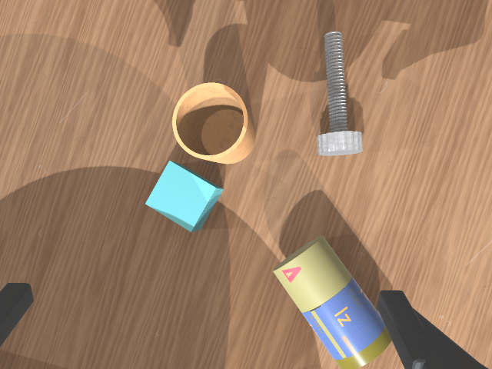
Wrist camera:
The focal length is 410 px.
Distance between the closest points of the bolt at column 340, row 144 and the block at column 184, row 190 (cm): 6 centimeters
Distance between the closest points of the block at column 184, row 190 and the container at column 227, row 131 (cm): 1 centimeter
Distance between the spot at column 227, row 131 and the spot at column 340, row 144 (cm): 7 centimeters
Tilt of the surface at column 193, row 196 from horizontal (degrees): 0°
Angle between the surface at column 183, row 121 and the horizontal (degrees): 88°
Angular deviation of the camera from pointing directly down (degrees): 10°
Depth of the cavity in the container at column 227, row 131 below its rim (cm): 4 centimeters
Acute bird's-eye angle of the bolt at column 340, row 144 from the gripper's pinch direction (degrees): 86°
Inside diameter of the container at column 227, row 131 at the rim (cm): 3 centimeters
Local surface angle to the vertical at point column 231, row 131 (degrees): 90°
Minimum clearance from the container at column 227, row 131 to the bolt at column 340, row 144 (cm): 4 centimeters
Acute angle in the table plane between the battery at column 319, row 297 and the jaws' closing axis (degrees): 53°
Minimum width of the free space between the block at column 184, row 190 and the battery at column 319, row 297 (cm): 5 centimeters
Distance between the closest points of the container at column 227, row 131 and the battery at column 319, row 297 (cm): 6 centimeters
